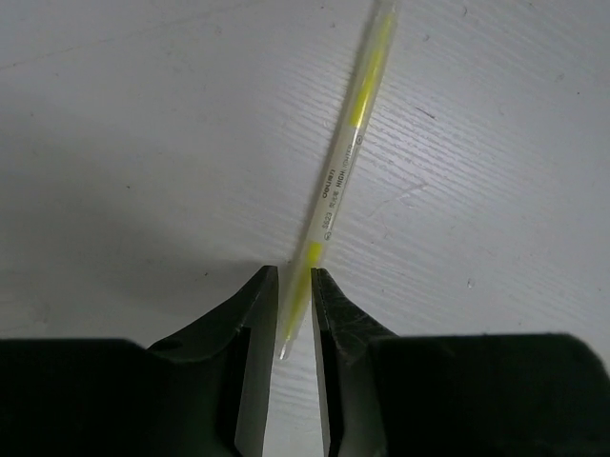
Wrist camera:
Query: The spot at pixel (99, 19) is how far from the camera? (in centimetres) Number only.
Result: 13.1
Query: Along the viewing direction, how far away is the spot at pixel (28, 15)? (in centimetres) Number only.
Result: 12.7
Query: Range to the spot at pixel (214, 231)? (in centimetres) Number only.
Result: 15.2
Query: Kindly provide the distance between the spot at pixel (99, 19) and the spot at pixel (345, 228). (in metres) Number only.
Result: 0.121
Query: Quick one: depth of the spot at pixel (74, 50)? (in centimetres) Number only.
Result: 13.1
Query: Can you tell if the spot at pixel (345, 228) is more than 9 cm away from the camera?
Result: Yep
